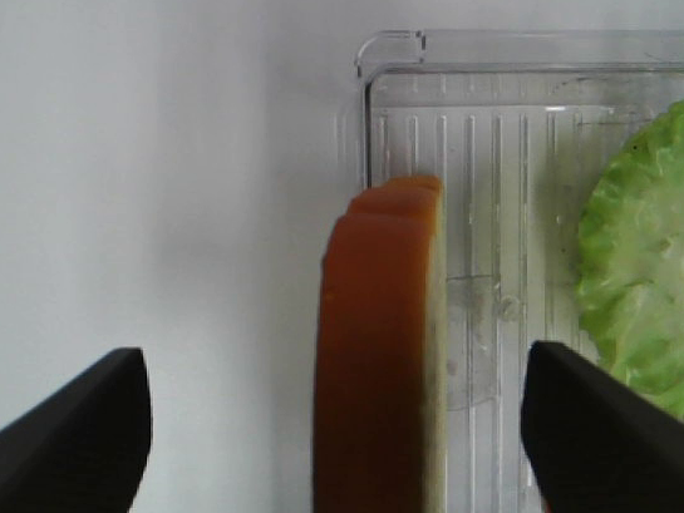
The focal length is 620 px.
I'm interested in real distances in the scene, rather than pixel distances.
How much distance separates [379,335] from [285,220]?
0.425 ft

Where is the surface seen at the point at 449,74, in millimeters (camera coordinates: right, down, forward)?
(41, -69, 233)

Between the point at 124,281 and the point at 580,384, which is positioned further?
the point at 124,281

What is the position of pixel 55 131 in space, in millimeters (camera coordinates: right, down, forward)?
(-99, -44, 214)

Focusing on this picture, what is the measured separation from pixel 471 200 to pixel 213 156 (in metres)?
0.099

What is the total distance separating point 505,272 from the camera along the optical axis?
0.245 metres

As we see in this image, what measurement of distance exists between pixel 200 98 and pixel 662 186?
156 mm

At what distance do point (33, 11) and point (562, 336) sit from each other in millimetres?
229

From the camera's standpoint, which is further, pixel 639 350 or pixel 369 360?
pixel 639 350

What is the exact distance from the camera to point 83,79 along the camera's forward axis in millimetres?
214

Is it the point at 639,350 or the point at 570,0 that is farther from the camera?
the point at 570,0

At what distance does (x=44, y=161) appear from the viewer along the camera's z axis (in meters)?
0.214

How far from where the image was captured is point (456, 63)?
0.233 meters

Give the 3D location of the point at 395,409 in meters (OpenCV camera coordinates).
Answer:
(0.009, 0.026, 0.105)

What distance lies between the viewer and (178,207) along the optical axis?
22.3 cm

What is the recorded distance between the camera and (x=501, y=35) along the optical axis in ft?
0.769

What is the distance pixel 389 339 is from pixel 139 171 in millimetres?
146

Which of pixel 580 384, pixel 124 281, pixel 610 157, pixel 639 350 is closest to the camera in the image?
pixel 580 384

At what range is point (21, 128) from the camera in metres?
0.212

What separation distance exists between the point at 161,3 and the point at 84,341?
4.84 inches

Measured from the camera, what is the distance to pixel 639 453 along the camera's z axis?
8.3 centimetres

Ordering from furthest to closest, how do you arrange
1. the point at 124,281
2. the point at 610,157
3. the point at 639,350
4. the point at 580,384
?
1. the point at 610,157
2. the point at 124,281
3. the point at 639,350
4. the point at 580,384

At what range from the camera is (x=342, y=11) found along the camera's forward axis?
0.737ft
